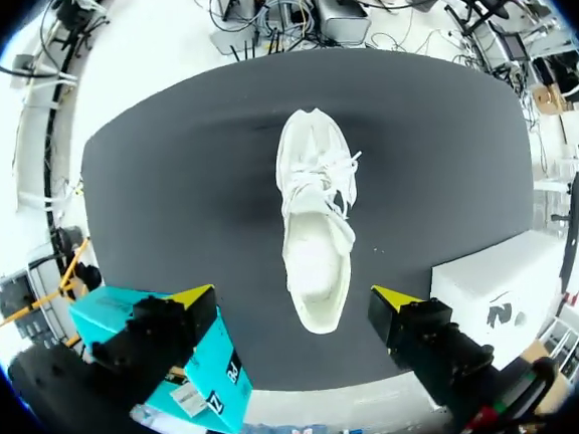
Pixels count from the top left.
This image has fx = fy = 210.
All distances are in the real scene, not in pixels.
Question: How far is it from the spot at (235, 219) over to the spot at (393, 67)?
Answer: The vector from the spot at (235, 219) to the spot at (393, 67) has a length of 15.0 inches.

Question: How far is it from the spot at (263, 395) over to the spot at (122, 281)?
Answer: The vector from the spot at (263, 395) to the spot at (122, 281) has a length of 18.0 inches.

Question: How far is it from the spot at (283, 92) over to the spot at (437, 138)?
Answer: The vector from the spot at (283, 92) to the spot at (437, 138) has a length of 10.7 inches.

